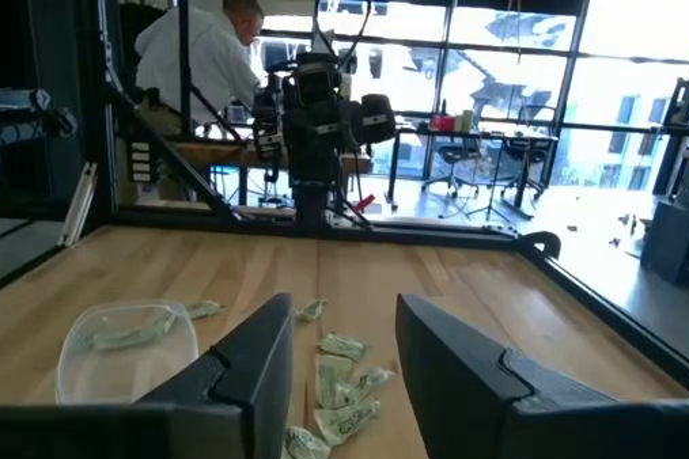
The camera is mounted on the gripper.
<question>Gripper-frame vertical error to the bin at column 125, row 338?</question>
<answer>17.9 centimetres down</answer>
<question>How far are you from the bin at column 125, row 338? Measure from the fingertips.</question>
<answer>37.4 centimetres</answer>
